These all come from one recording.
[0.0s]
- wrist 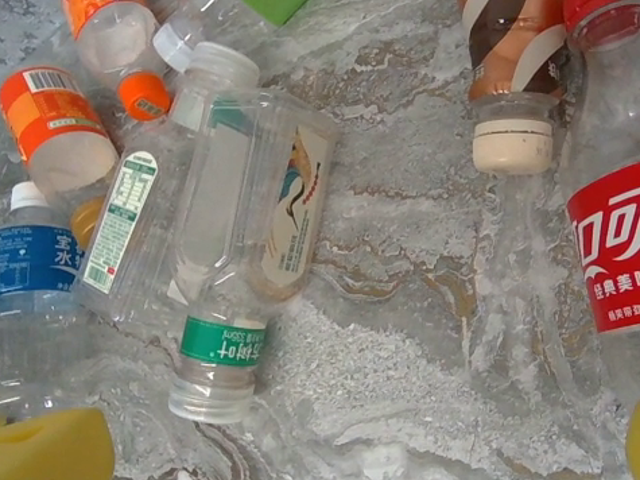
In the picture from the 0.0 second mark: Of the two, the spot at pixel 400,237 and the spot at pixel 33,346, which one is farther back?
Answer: The spot at pixel 33,346.
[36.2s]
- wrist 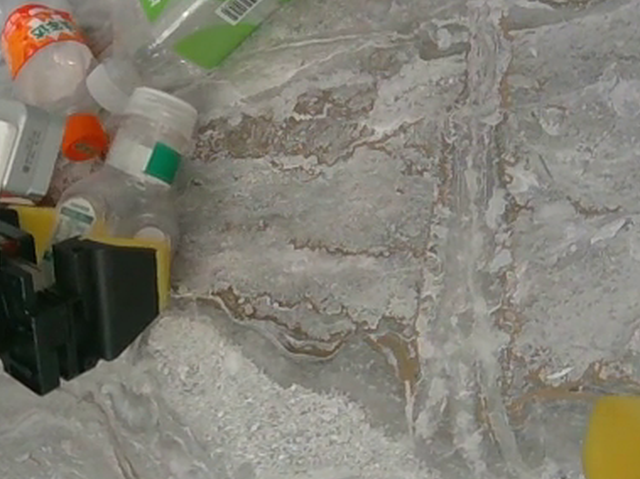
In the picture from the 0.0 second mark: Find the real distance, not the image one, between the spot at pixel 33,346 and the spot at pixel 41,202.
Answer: 10.4 centimetres.
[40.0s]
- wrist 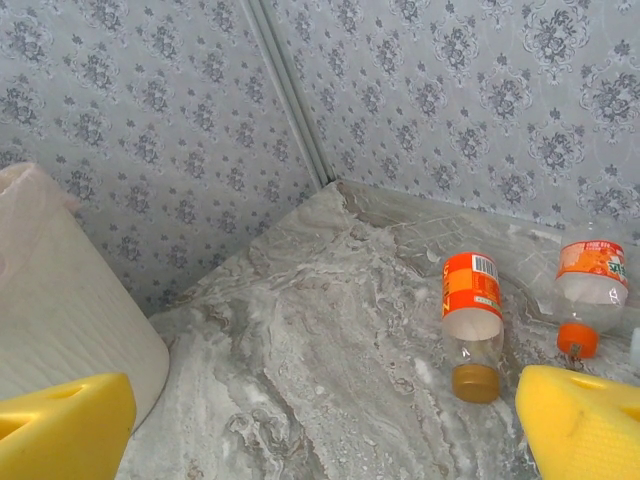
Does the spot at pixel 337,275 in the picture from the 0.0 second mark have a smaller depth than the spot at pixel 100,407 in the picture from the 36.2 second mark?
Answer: Yes.
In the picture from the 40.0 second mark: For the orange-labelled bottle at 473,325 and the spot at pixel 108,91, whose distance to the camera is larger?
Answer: The spot at pixel 108,91.
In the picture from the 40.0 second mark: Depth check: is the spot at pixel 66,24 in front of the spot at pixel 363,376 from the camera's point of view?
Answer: No.
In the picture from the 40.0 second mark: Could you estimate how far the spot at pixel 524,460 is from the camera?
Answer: 31.0 centimetres.
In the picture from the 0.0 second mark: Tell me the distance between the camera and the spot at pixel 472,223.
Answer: 23.7 centimetres.
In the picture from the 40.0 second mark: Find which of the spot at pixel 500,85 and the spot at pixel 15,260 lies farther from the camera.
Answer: The spot at pixel 500,85.
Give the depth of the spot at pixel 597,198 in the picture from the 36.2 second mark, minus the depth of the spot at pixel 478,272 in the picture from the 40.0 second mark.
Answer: -13.0 centimetres.
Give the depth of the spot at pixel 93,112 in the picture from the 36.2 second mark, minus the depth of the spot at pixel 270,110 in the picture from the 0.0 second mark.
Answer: 18.7 centimetres.
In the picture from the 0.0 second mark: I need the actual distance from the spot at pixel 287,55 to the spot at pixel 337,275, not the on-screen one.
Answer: 14.5 centimetres.
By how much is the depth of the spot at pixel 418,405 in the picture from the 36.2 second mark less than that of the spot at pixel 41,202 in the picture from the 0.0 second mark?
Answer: 9.5 centimetres.
